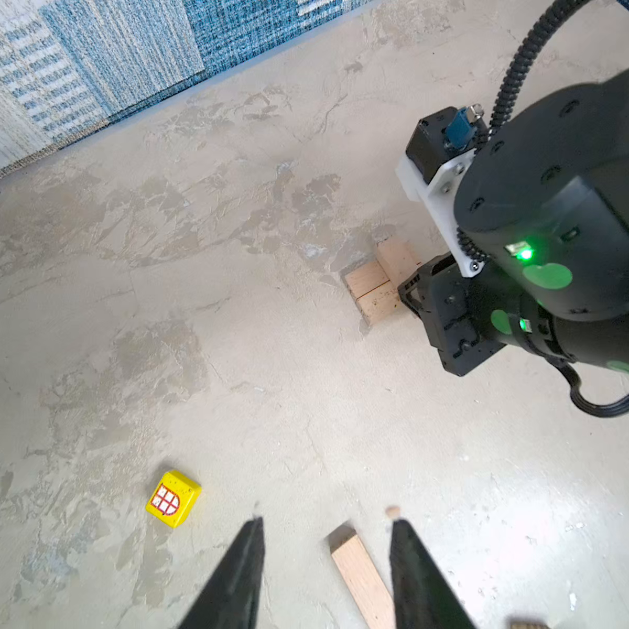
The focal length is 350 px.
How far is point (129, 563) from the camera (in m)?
0.282
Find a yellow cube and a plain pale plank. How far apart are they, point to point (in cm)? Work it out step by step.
Yellow cube: pixel (171, 503), depth ≈ 27.7 cm
Plain pale plank: pixel (366, 278), depth ≈ 34.1 cm
Difference across the image ≈ 23.3 cm
Depth difference = 34.1 − 27.7 = 6.4 cm
Distance = √(difference across the image² + depth difference²) = √(23.3² + 6.4²) = 24.2 cm
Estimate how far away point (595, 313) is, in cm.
12.9
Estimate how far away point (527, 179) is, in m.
0.117
